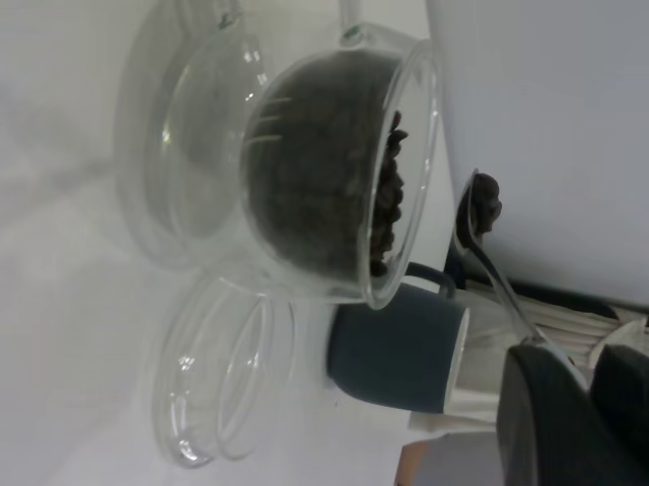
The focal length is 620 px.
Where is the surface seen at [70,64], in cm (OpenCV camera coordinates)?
(-7.1, -5.1, 17.0)

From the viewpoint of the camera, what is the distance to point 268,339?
34.1 cm

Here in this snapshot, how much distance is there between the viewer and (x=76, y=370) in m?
0.199

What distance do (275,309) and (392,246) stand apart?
4.53 inches

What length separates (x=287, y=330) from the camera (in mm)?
368

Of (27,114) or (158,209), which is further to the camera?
(158,209)

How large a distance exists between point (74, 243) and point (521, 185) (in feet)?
2.565

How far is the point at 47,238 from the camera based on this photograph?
17.5cm

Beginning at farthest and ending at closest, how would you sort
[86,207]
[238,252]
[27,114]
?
[238,252] > [86,207] > [27,114]

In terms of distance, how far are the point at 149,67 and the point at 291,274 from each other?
0.085 meters

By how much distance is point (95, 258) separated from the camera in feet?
0.642

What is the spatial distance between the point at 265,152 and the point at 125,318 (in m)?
0.075

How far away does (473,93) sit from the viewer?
2.370ft

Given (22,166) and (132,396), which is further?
(132,396)

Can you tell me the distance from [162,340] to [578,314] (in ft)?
3.552

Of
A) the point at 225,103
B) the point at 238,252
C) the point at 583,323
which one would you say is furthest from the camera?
the point at 583,323

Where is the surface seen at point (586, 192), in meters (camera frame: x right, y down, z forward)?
(0.348, -0.079, 0.854)

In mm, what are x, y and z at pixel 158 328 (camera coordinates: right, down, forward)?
(-65, 30, 236)

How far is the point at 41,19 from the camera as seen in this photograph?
0.518 ft

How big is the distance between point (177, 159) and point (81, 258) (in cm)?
5.4

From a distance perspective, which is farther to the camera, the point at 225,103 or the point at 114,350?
the point at 225,103

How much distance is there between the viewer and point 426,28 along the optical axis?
1.876 feet

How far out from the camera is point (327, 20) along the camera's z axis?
1.095 ft
